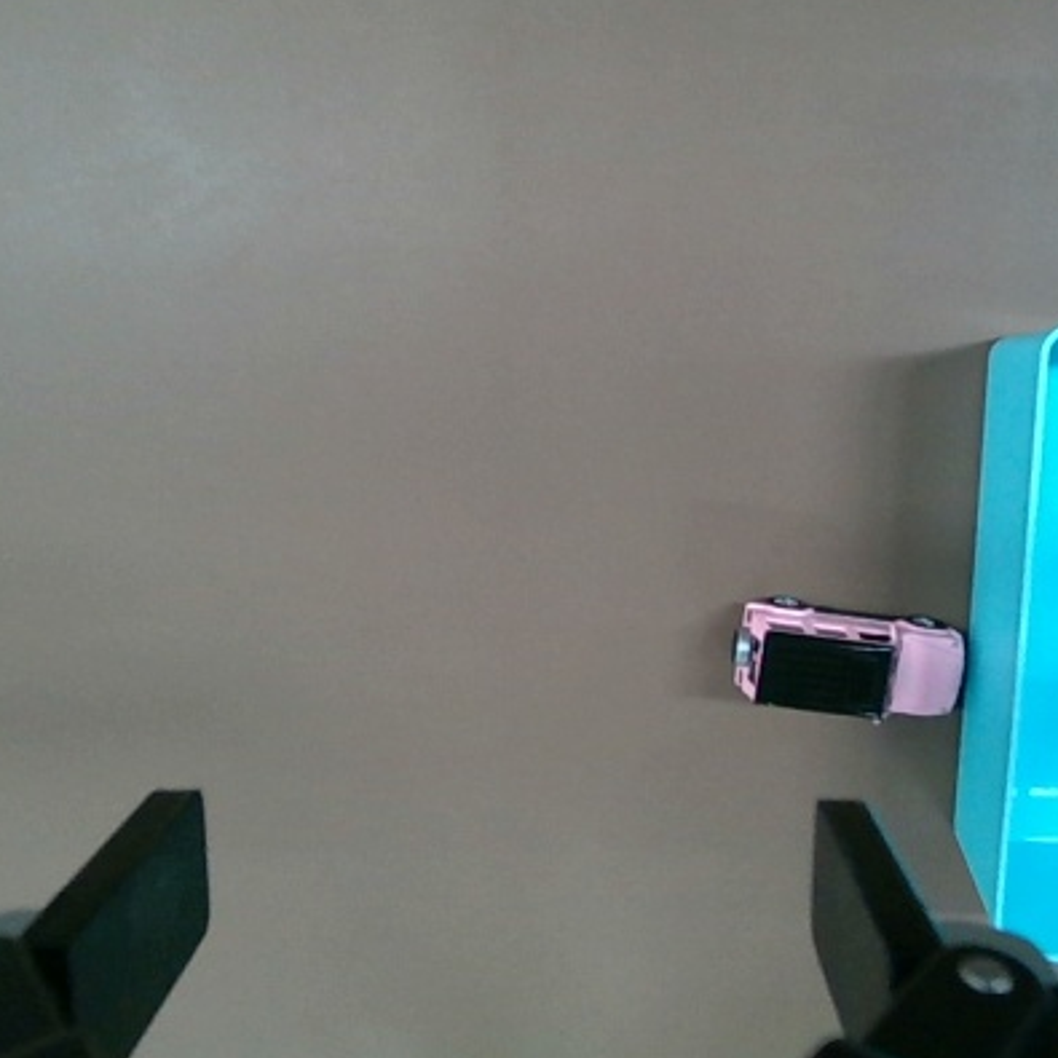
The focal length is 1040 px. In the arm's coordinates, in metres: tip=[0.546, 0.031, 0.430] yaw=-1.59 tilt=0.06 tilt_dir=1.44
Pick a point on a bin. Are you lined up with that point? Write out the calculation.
Bin: at (1011, 676)
Where the gripper would land: (605, 462)
Offset right in the image ≈ 0.205 m
Offset up in the image ≈ -0.099 m
Image right, in the arm's axes = (cos(yaw), sin(yaw)) = (cos(-1.59), sin(-1.59)) = (-0.019, -1.000)
Image up, in the arm's axes = (-sin(yaw), cos(yaw)) = (1.000, -0.019)
Move = offset right × image right + offset up × image up = 0.205 × (-0.019, -1.000) + (-0.099) × (1.000, -0.019) = (-0.103, -0.203) m
Goal = tip + move = (0.546, 0.031) + (-0.103, -0.203) = (0.443, -0.172) m
Distance to move = √((-0.103)² + (-0.203)²) = 0.228 m
Lined up (within 0.02 m)? 0.228 ≥ 0.02, so no
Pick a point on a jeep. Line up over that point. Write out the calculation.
Jeep: at (847, 662)
Where the gripper would land: (605, 462)
Offset right in the image ≈ 0.130 m
Offset up in the image ≈ -0.103 m
Image right, in the arm's axes = (cos(yaw), sin(yaw)) = (cos(-1.59), sin(-1.59)) = (-0.019, -1.000)
Image up, in the arm's axes = (-sin(yaw), cos(yaw)) = (1.000, -0.019)
Move = offset right × image right + offset up × image up = 0.130 × (-0.019, -1.000) + (-0.103) × (1.000, -0.019) = (-0.105, -0.128) m
Goal = tip + move = (0.546, 0.031) + (-0.105, -0.128) = (0.441, -0.097) m
Distance to move = √((-0.105)² + (-0.128)²) = 0.166 m
Lined up before the move (within 0.02 m)? 0.166 ≥ 0.02, so no
